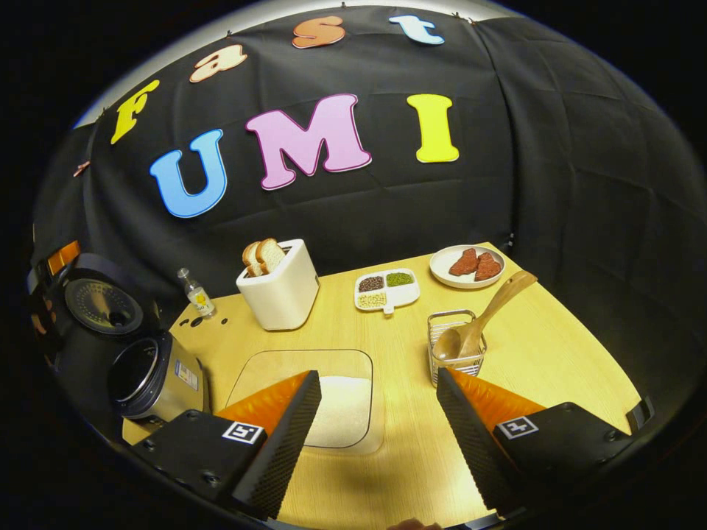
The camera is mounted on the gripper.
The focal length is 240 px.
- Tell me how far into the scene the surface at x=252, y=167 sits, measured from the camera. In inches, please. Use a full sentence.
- In this image, the depth of the surface at x=252, y=167 is roughly 25.5 inches.
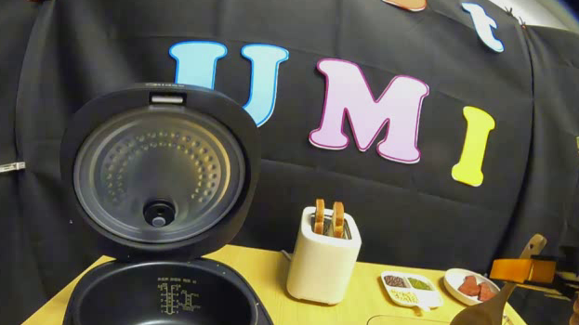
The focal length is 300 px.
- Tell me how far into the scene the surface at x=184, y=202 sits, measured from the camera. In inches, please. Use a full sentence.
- In this image, the depth of the surface at x=184, y=202 is roughly 14.1 inches.
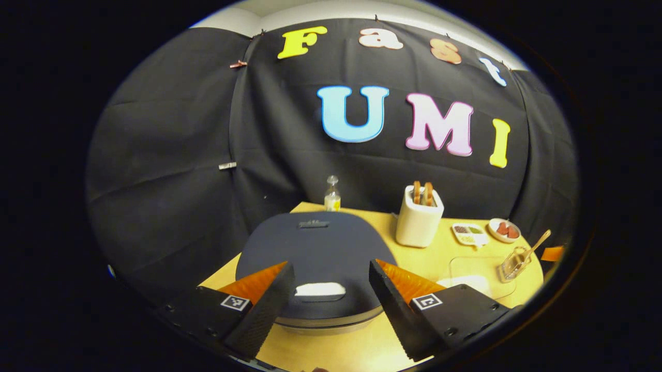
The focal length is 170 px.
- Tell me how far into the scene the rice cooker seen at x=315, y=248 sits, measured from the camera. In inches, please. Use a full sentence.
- In this image, the depth of the rice cooker seen at x=315, y=248 is roughly 8.9 inches.
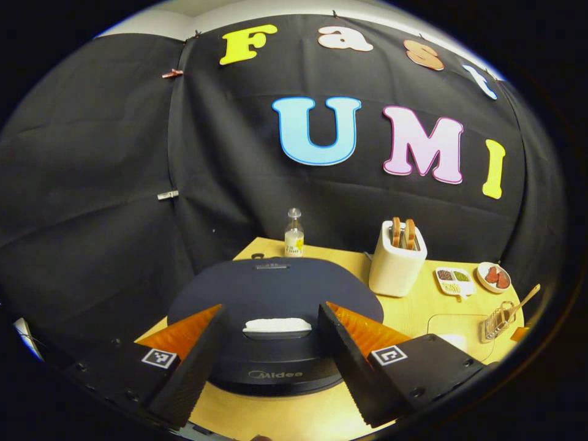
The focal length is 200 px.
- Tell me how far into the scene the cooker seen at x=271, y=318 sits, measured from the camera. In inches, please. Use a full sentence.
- In this image, the depth of the cooker seen at x=271, y=318 is roughly 5.7 inches.
